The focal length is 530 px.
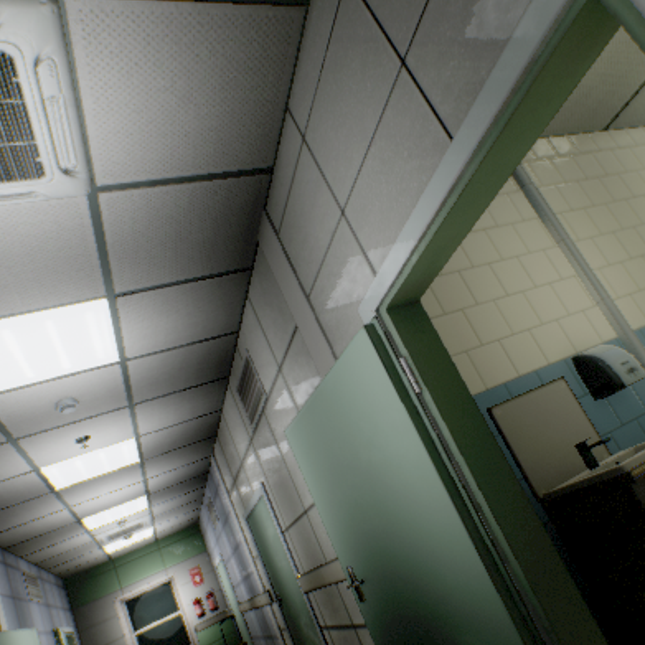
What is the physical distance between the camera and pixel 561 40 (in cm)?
134

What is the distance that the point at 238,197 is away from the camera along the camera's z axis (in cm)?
334

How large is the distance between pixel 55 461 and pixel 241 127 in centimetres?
453

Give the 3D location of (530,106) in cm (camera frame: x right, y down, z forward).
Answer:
(62, -63, 154)

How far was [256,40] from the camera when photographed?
2482 mm

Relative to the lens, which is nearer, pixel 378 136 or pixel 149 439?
pixel 378 136

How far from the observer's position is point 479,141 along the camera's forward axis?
1649 mm

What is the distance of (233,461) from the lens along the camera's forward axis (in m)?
6.94

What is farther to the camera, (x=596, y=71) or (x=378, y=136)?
(x=596, y=71)

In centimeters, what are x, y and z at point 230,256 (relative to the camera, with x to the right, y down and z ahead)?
(-62, -45, 384)

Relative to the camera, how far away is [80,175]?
8.87 feet

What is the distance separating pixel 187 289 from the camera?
3992 mm

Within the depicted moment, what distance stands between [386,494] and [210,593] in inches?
458

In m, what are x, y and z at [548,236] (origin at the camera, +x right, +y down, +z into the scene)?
(1.59, -0.59, 3.59)

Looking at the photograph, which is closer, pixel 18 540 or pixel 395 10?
pixel 395 10

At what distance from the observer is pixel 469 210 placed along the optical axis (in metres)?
1.95

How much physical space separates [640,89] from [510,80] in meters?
3.48

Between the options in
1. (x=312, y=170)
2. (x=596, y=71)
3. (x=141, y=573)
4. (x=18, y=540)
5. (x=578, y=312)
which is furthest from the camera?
(x=141, y=573)

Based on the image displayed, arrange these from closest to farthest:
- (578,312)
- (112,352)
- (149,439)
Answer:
1. (578,312)
2. (112,352)
3. (149,439)

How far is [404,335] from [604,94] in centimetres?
294

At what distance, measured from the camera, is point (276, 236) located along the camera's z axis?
3459 millimetres

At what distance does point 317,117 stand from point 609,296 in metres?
2.23

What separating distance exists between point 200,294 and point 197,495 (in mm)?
7367
